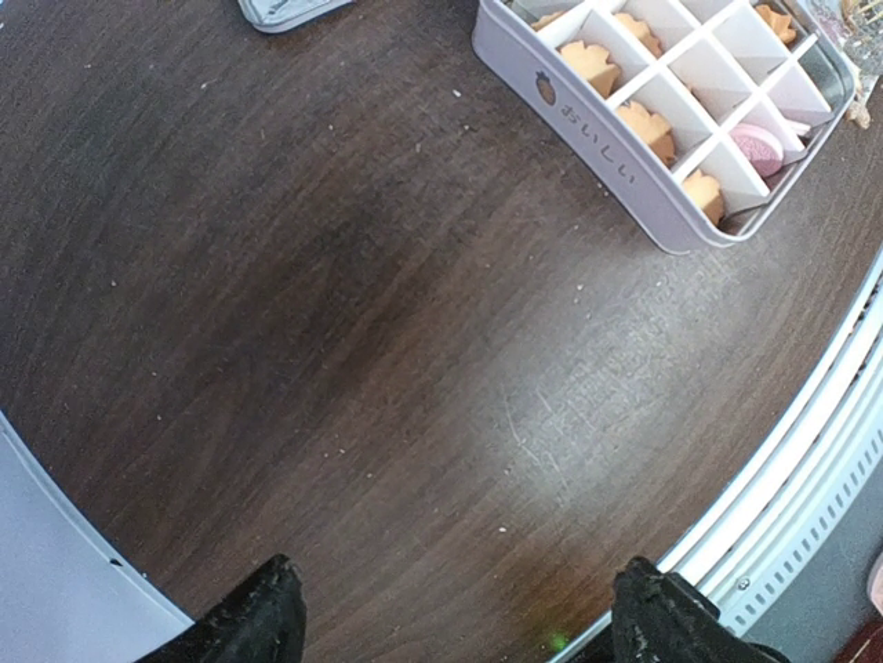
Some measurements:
Which side of the pink cookie at <755, 141> would you tap to send it away from the middle of the picture, right or left? left
True or false: from the camera, it is false that the golden cookie at <587, 61> is left of the pink cookie at <755, 141>? false
Assuming x increases rightward, does the golden cookie at <587, 61> have a larger x-coordinate than the image's centre pixel? yes
